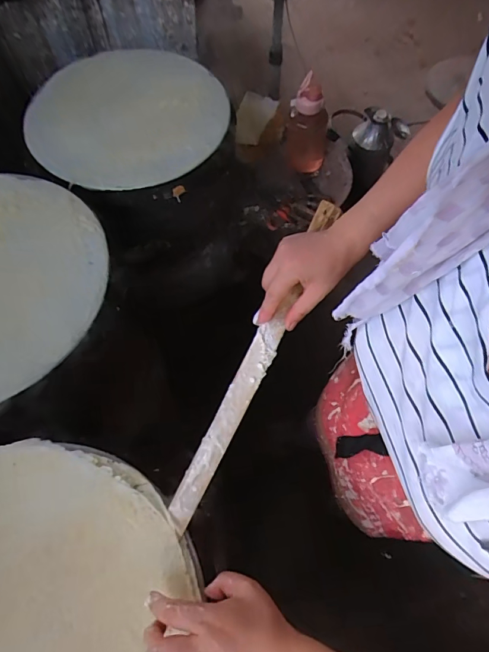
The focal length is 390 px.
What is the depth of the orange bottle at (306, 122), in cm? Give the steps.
Edges: (311, 70), (303, 173)
Physical size ≈ 28.4 cm
Size in pixels = sqrt((311 - 303)^2 + (173 - 70)^2) = 103 px
Distance from the camera = focal length * physical size / size in pixels = 390 * 28.4 / 103 = 107.5 cm
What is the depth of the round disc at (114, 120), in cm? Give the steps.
Edges: (22, 120), (229, 120)
Physical size ≈ 36.5 cm
Size in pixels = 229 - 22 = 207 px
Distance from the camera = focal length * physical size / size in pixels = 390 * 36.5 / 207 = 68.8 cm
